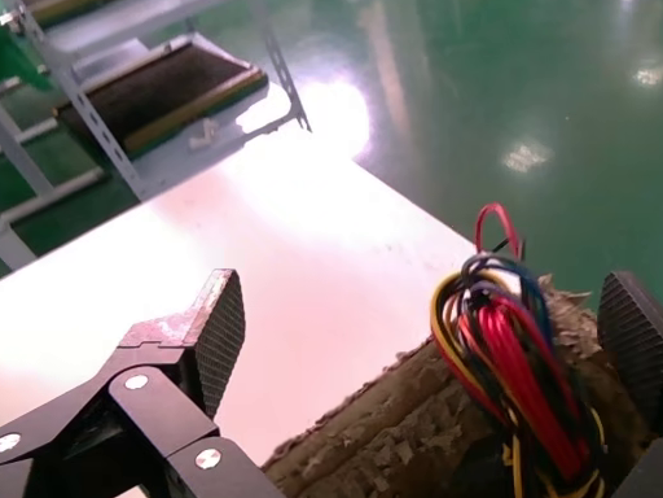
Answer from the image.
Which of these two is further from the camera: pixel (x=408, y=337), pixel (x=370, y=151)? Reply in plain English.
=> Looks like pixel (x=370, y=151).
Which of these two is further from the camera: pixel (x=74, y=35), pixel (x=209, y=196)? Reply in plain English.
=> Looks like pixel (x=74, y=35).
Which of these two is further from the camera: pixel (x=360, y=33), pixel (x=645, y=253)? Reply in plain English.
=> Looks like pixel (x=360, y=33).
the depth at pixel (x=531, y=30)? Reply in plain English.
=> Pixel (x=531, y=30) sits about 2.45 m away.
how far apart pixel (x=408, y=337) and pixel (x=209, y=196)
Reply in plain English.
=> I get 0.42 m.
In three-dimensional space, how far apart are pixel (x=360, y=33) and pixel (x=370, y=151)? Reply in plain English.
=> 1.18 m
